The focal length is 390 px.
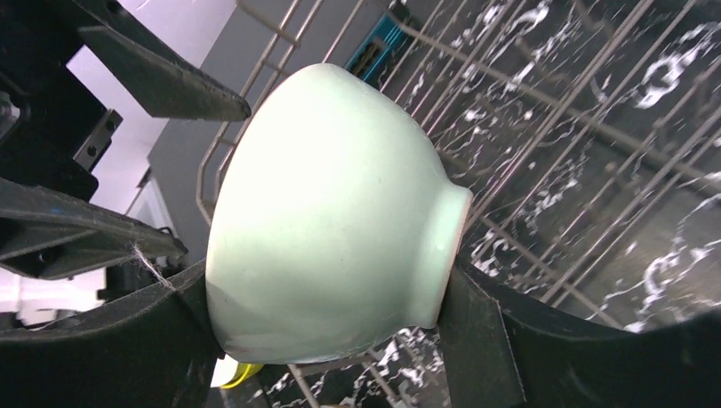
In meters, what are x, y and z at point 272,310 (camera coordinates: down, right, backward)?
(0.030, -0.025, -0.107)

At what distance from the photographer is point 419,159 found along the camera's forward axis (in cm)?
12.0

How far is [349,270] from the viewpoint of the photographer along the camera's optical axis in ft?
0.349

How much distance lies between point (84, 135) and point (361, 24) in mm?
328

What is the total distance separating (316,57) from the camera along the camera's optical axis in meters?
0.482

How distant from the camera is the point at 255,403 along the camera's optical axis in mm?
497

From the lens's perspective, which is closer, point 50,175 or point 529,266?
point 50,175

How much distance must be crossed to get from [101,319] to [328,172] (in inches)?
2.42

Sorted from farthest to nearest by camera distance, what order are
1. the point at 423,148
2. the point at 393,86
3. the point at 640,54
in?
1. the point at 393,86
2. the point at 640,54
3. the point at 423,148

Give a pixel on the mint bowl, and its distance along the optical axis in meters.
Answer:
(324,206), 0.104 meters

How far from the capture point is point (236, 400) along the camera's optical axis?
51.8cm

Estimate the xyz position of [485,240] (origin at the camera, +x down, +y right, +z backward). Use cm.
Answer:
(3.4, 11.8, -36.3)

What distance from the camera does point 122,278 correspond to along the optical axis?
1.625 ft

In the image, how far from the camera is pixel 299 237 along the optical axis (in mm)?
102

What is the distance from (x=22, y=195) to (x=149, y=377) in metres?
0.118

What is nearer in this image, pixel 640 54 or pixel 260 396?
pixel 640 54

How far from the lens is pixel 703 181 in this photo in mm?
279

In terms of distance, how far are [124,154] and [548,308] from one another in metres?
0.813
